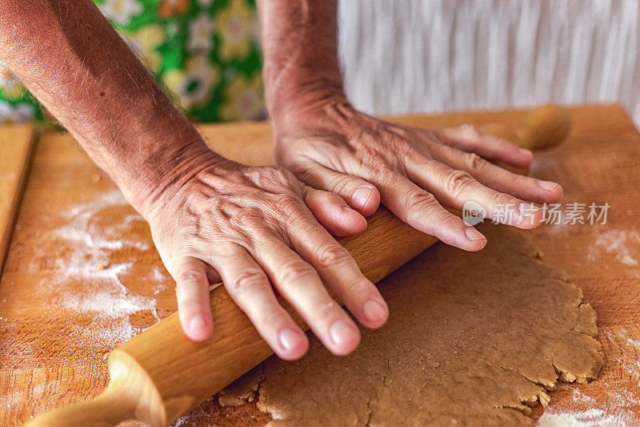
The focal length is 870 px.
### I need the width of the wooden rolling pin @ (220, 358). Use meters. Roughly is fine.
Something like 0.05 meters.

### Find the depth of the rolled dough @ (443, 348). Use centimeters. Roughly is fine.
55 centimeters from the camera.

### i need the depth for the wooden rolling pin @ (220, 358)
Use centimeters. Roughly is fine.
The depth is 50 centimeters.

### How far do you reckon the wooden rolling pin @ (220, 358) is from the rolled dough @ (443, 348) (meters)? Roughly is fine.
roughly 0.14 meters

